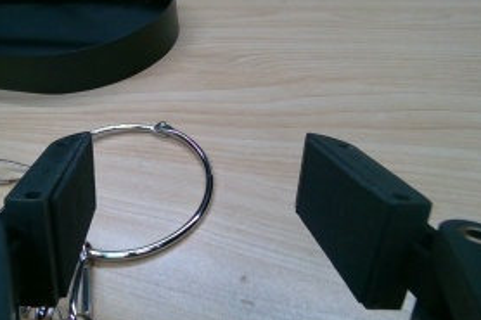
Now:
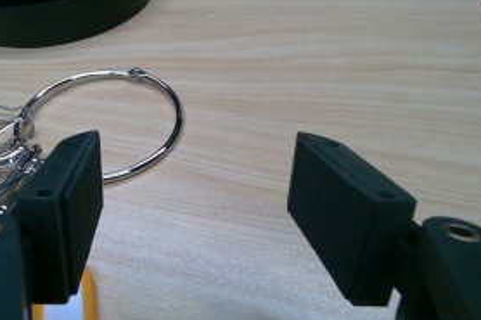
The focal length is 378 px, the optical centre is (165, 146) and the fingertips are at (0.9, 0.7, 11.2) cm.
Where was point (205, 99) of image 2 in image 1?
[236, 159]
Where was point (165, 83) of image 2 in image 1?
[194, 138]
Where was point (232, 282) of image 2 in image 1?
out of view
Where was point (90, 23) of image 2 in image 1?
[115, 68]
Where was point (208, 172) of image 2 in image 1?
[242, 250]
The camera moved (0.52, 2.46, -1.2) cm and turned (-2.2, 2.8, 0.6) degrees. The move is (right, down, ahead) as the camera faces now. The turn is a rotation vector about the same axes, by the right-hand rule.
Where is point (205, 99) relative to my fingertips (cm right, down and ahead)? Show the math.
In image 1: (236, 159)
Lens distortion: small
Corrected for the turn = (236, 159) rotated by (2.2, -2.8, -0.6) degrees = (217, 144)
Disparity in y = 144 − 99 = 45 px
Pixels from centre = 144 − 146 = -2 px
Depth = (focal length × move down − pixels from centre × move ahead) ÷ disparity = (378 × 2.46 − (-2) × (-1.2)) ÷ 45 = (929.88 − 2.4) ÷ 45 = 927.48 ÷ 45 = 20.6 cm
Right of the camera = (x − centre x) × depth ÷ focal length = (205 − 165) × 20.6 ÷ 378 = 2.2 cm
Down from the camera = (y − centre y) × depth ÷ focal length = (99 − 146) × 20.6 ÷ 378 = -2.6 cm
From the fingertips = (right, down, depth) − fingertips = (2.2, -2.6, 20.6) − (0.9, 0.7, 11.2) = (1.3, -3.3, 9.4) cm
Between the fingers? no
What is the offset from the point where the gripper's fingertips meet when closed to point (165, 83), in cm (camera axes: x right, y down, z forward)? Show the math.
In image 1: (194, 138)
Lens distortion: small
Corrected for the turn = (194, 138) rotated by (2.2, -2.8, -0.6) degrees = (175, 123)
Disparity in y = 123 − 83 = 40 px
Pixels from centre = 123 − 146 = -23 px
Depth = (focal length × move down − pixels from centre × move ahead) ÷ disparity = (378 × 2.46 − (-23) × (-1.2)) ÷ 40 = (929.88 − 27.6) ÷ 40 = 902.28 ÷ 40 = 22.6 cm
Right of the camera = (x − centre x) × depth ÷ focal length = (165 − 165) × 22.6 ÷ 378 = 0.0 cm
Down from the camera = (y − centre y) × depth ÷ focal length = (83 − 146) × 22.6 ÷ 378 = -3.8 cm
From the fingertips = (right, down, depth) − fingertips = (0.0, -3.8, 22.6) − (0.9, 0.7, 11.2) = (-0.9, -4.5, 11.4) cm
Between the fingers? no
